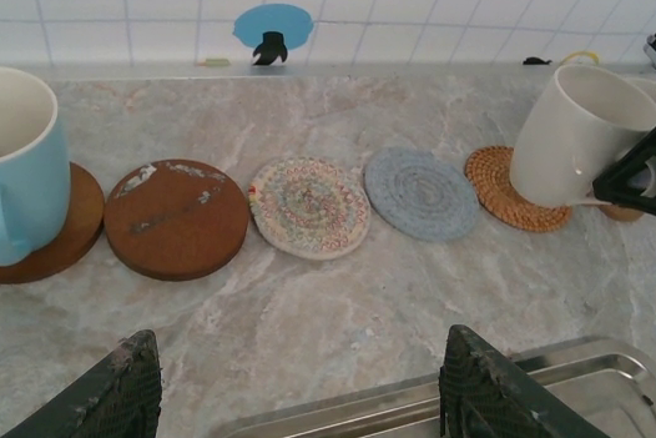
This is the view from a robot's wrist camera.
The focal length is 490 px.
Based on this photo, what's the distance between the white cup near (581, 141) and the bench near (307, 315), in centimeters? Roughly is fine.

24 centimeters.

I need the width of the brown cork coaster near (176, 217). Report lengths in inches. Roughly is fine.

4 inches.

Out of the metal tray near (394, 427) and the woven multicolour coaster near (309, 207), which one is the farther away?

The woven multicolour coaster.

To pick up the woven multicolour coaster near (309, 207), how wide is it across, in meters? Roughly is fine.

0.10 meters.

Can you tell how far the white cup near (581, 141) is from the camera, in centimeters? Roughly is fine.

35 centimeters.

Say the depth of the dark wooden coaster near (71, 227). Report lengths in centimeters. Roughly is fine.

35 centimeters.

